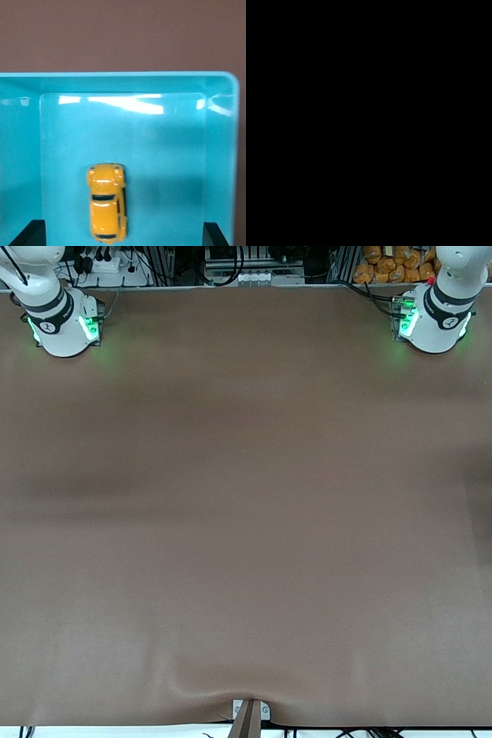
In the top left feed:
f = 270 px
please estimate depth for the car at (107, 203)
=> 32.8 centimeters.
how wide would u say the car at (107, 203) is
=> 4.4 centimeters.
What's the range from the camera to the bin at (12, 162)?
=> 31.2 centimeters.
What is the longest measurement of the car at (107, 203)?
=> 10.2 centimeters.
